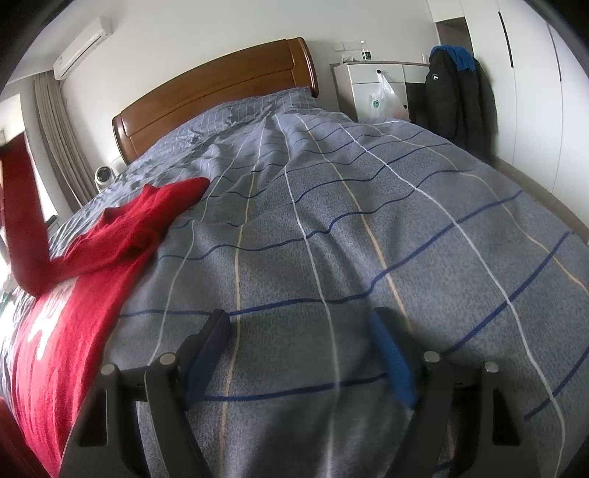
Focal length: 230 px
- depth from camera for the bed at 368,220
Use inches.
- The depth is 5.4 inches.
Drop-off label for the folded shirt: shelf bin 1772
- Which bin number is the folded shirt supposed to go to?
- Bin 1772
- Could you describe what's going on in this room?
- This is a bedroom seen from just above a bed with checked bedding, with a gripper's two fingers reaching in from the bottom. A garment lies along the left side of the bed. Behind it are a headboard, pale cabinets and a wall-mounted air conditioner.
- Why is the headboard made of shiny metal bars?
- It isn't made of metal bars; it's a solid brown headboard that looks like wood.
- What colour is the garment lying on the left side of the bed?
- The garment is red.
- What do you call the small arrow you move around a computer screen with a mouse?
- The cursor, or pointer
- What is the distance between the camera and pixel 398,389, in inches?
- Around 2.5 inches.
